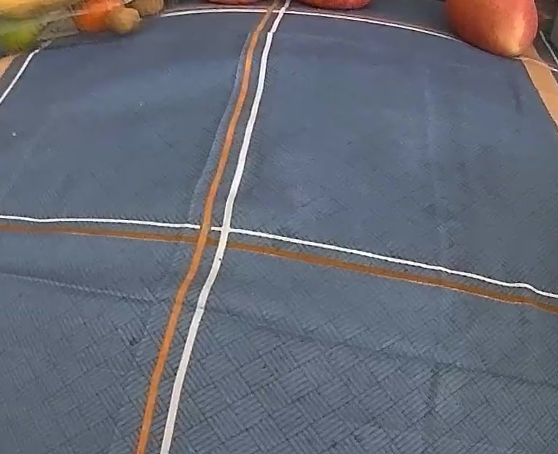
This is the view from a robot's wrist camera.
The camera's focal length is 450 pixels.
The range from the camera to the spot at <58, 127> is 266 mm.
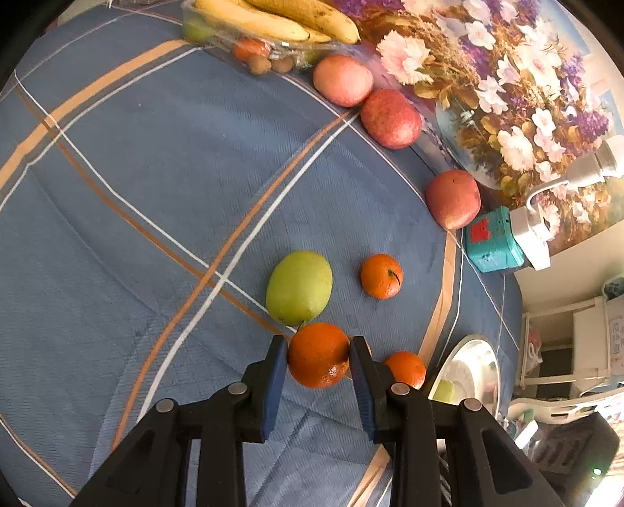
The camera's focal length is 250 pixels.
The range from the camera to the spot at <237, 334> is 144 mm.
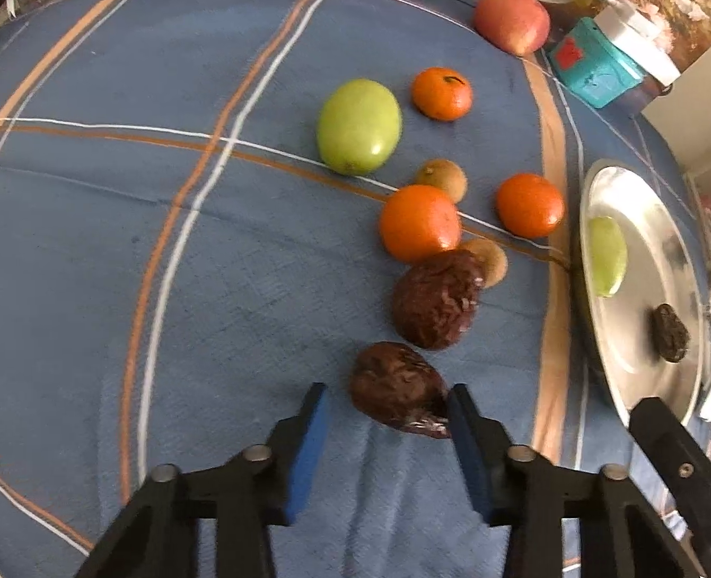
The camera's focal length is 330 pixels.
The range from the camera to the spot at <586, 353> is 166 mm.
